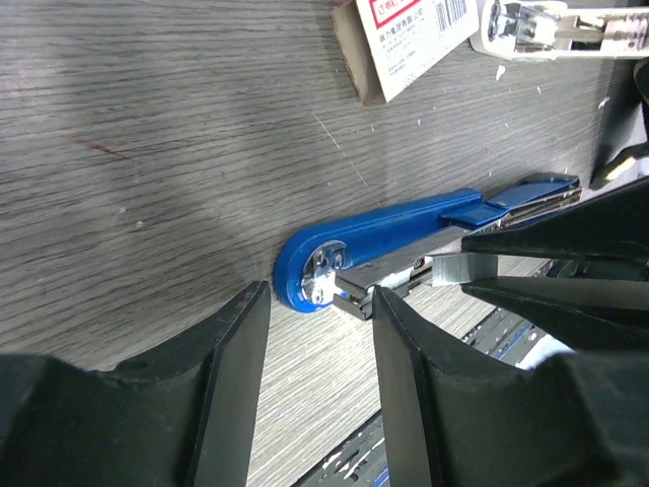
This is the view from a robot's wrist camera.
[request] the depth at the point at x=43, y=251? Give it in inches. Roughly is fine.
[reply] Approximately 4 inches
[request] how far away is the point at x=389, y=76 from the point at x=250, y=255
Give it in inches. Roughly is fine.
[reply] Approximately 3 inches
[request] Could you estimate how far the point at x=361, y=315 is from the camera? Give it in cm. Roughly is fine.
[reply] Approximately 14 centimetres
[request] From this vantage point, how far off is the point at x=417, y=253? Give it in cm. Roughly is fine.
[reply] Approximately 17 centimetres
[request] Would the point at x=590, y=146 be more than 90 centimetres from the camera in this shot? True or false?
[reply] False
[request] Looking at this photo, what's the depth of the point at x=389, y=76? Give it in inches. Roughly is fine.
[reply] Approximately 6 inches
